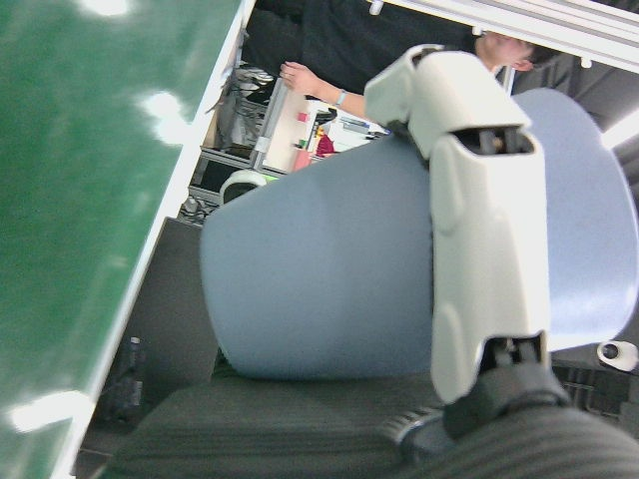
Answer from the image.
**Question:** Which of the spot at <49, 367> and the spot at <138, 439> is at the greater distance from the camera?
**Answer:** The spot at <49, 367>

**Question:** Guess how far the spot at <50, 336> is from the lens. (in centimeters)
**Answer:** Approx. 20.8 cm

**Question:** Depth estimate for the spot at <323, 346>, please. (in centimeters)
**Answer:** Approx. 10.1 cm

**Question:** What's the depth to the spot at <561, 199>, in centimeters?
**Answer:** Approx. 9.5 cm

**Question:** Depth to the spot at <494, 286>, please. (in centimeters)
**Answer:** Approx. 7.7 cm

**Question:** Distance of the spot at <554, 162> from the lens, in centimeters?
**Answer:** Approx. 9.7 cm

